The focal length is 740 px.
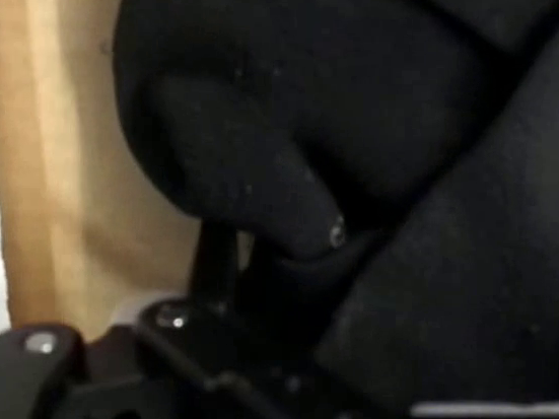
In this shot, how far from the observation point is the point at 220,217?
0.152 metres

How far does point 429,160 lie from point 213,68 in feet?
0.158

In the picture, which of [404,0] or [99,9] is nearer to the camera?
[404,0]

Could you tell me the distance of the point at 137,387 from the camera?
4.49 inches

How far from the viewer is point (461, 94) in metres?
0.148

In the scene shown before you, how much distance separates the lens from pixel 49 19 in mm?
171

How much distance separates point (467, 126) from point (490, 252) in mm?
26

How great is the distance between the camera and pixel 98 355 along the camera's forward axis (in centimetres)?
11.6

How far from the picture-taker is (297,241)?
14.9 centimetres

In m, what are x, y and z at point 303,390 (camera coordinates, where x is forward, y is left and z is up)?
(0.093, -0.003, -0.022)

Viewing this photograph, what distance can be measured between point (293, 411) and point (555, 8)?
98 millimetres

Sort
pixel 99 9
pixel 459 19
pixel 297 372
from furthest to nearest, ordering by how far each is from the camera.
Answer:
pixel 99 9, pixel 459 19, pixel 297 372

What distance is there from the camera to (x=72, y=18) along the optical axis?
0.171 m

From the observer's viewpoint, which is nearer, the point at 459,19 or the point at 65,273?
the point at 459,19

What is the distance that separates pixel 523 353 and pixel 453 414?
5.9 centimetres

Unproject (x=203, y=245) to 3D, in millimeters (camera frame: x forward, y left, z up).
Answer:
(145, 15, -7)

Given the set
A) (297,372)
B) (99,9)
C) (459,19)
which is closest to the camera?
(297,372)

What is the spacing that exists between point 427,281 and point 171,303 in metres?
0.054

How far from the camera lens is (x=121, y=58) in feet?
0.506

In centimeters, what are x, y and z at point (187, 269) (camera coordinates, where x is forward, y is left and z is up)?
(18.6, 2.3, -1.5)

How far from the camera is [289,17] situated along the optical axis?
0.148m

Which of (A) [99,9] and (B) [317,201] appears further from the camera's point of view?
(A) [99,9]

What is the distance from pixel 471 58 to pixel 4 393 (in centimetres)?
10.4
